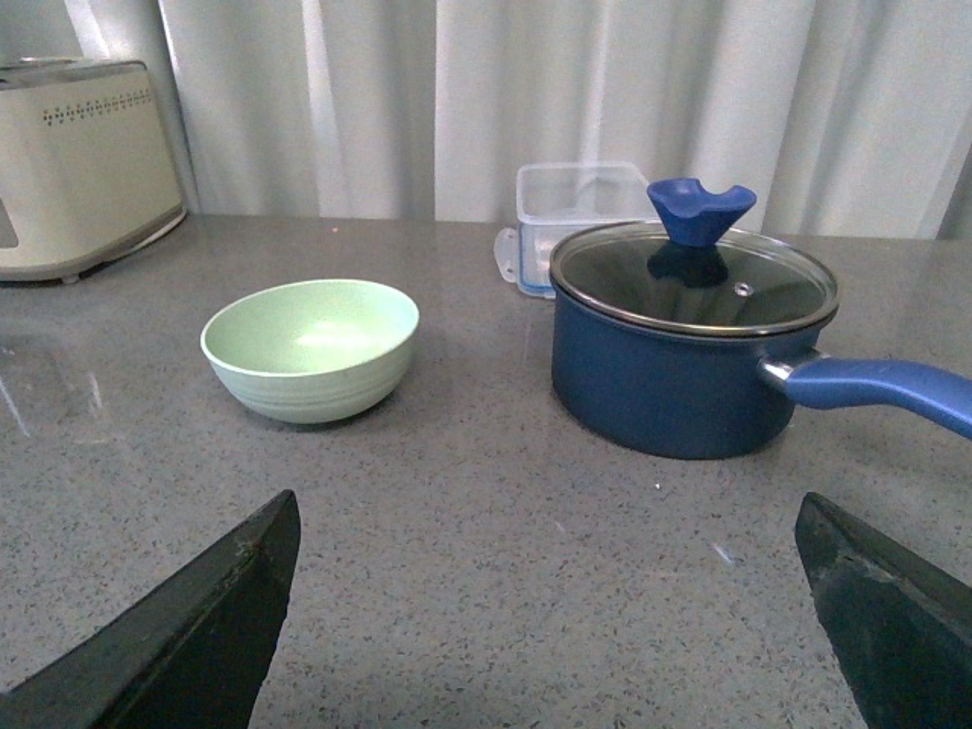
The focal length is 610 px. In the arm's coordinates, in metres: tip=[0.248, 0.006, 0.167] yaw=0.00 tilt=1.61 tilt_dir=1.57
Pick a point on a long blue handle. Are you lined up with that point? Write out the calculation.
Long blue handle: pixel (881, 389)
Spot straight below the gripper: below the image
Gap right in the image ≈ 0.158 m
Gap up in the image ≈ 0.145 m
Image right, in the arm's axes = (cos(yaw), sin(yaw)) = (cos(0.00), sin(0.00)) = (1.000, 0.000)
Image up, in the arm's axes = (-sin(yaw), cos(yaw)) = (0.000, 1.000)
Move = gap right · image right + gap up · image up = 0.158 · (1.000, 0.000) + 0.145 · (0.000, 1.000) = (0.158, 0.145) m
Goal = tip + move = (0.248, 0.006) + (0.158, 0.145) = (0.406, 0.151) m
Distance to move = √(0.158² + 0.145²) = 0.214 m
Lined up (within 0.02 m)? 0.214 ≥ 0.02, so no
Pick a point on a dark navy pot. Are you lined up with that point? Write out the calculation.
Dark navy pot: pixel (693, 343)
Spot straight below the gripper: below the image
Gap right in the image ≈ 0.092 m
Gap up in the image ≈ 0.195 m
Image right, in the arm's axes = (cos(yaw), sin(yaw)) = (cos(0.00), sin(0.00)) = (1.000, 0.000)
Image up, in the arm's axes = (-sin(yaw), cos(yaw)) = (0.000, 1.000)
Move = gap right · image right + gap up · image up = 0.092 · (1.000, 0.000) + 0.195 · (0.000, 1.000) = (0.092, 0.195) m
Goal = tip + move = (0.248, 0.006) + (0.092, 0.195) = (0.340, 0.201) m
Distance to move = √(0.092² + 0.195²) = 0.216 m
Lined up (within 0.02 m)? 0.216 ≥ 0.02, so no
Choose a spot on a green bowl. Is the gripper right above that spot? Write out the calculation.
Green bowl: pixel (312, 350)
Spot straight below the gripper: below the image
Gap right in the image ≈ -0.137 m
Gap up in the image ≈ 0.309 m
Image right, in the arm's axes = (cos(yaw), sin(yaw)) = (cos(0.00), sin(0.00)) = (1.000, 0.000)
Image up, in the arm's axes = (-sin(yaw), cos(yaw)) = (0.000, 1.000)
Move = gap right · image right + gap up · image up = -0.137 · (1.000, 0.000) + 0.309 · (0.000, 1.000) = (-0.137, 0.309) m
Goal = tip + move = (0.248, 0.006) + (-0.137, 0.309) = (0.111, 0.315) m
Distance to move = √((-0.137)² + 0.309²) = 0.338 m
Lined up (within 0.02 m)? 0.338 ≥ 0.02, so no
